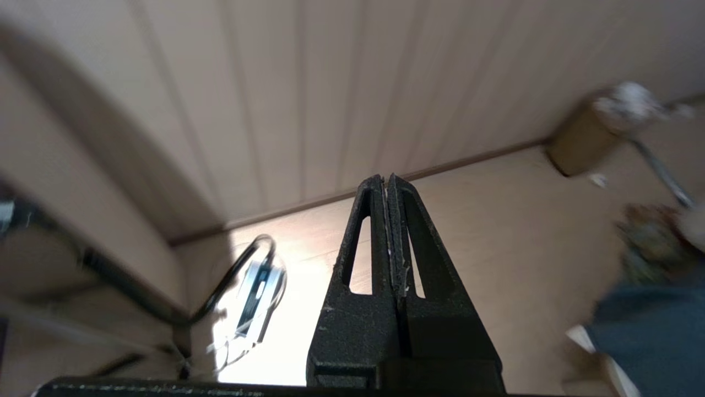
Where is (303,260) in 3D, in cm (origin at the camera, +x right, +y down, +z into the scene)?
(-16.2, 20.1, 114.7)

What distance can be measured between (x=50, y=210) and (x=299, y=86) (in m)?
0.452

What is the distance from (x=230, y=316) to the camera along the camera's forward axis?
41.76 inches

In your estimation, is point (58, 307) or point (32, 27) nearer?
point (32, 27)

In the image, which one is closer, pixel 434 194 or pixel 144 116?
pixel 144 116

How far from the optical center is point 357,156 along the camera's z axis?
3.250ft

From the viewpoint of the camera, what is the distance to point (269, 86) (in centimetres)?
69.9

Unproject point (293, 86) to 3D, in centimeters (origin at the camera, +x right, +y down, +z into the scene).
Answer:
(-12.2, -22.1, 71.3)

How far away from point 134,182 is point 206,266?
1.250 ft

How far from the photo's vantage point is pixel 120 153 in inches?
29.16

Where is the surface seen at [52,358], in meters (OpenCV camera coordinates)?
(-0.817, 0.435, 0.959)

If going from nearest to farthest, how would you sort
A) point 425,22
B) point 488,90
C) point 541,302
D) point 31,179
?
point 31,179 → point 425,22 → point 488,90 → point 541,302

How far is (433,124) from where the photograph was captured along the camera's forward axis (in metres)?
0.945

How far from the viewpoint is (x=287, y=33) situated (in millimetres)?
604

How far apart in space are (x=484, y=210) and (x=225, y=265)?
0.877 m

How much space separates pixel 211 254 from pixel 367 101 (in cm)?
70.8

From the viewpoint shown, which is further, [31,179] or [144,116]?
[144,116]

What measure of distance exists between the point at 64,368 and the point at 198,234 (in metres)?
0.479

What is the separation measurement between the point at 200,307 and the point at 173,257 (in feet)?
0.562

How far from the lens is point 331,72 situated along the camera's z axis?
0.701 m

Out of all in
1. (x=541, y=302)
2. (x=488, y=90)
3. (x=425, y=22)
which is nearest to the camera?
(x=425, y=22)

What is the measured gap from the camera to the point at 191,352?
1.007 meters

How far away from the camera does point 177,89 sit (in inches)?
25.52
